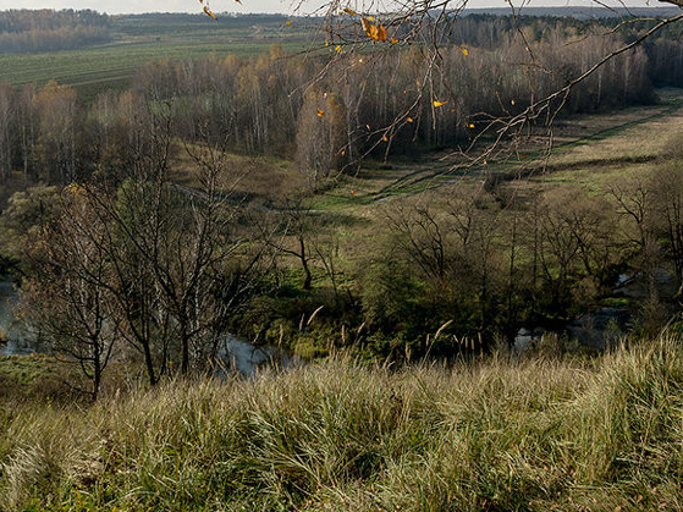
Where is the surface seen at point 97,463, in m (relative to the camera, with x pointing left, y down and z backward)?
(1.74, 1.48, -5.30)

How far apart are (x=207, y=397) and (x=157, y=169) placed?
8438 mm

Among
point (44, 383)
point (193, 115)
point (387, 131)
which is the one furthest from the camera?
point (193, 115)

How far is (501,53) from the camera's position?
187 inches

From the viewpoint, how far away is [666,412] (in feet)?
15.1

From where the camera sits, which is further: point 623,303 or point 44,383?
point 623,303

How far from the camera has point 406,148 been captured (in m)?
44.5

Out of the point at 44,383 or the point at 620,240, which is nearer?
the point at 44,383

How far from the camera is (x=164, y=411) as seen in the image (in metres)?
5.60

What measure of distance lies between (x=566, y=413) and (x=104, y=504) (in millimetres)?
3238

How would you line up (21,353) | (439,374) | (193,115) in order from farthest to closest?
(193,115) > (21,353) > (439,374)

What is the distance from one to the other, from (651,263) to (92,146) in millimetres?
36911

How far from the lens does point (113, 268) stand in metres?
19.3

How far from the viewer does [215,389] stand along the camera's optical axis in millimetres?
6095

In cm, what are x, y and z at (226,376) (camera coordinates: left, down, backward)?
(103, 110, -658)

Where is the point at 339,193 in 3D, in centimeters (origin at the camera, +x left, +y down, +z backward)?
(1, -403, -4312)

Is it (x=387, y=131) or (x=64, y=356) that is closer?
(x=387, y=131)

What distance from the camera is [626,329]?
1158 inches

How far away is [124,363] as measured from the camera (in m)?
21.0

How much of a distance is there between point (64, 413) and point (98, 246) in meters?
7.92

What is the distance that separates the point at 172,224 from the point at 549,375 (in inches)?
554

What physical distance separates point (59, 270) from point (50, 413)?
44.7 feet

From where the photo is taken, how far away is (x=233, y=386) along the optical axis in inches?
237
